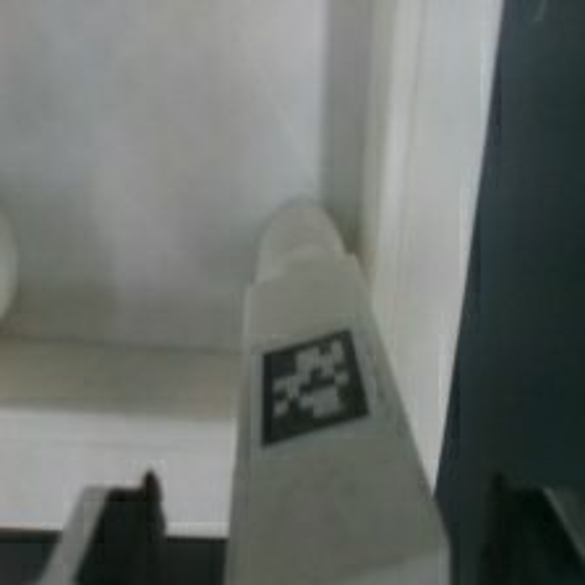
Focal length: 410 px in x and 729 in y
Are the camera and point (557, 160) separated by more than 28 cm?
no

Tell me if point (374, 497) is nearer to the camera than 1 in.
no

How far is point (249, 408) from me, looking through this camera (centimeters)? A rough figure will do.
about 8 cm

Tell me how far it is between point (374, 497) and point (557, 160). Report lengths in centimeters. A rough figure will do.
about 12 cm

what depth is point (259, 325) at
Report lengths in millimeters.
about 101 mm

